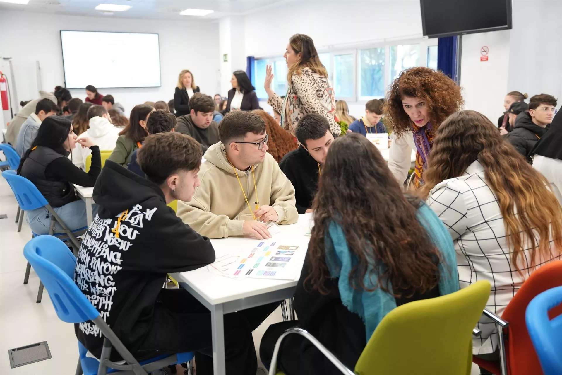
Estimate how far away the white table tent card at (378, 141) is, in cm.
456.6
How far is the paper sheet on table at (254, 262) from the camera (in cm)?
177.2
